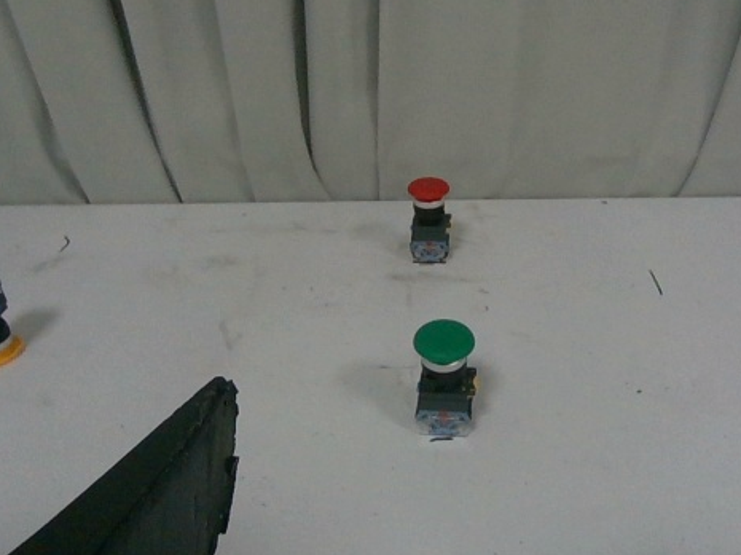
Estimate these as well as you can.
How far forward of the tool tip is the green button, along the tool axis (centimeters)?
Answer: around 23.4 cm
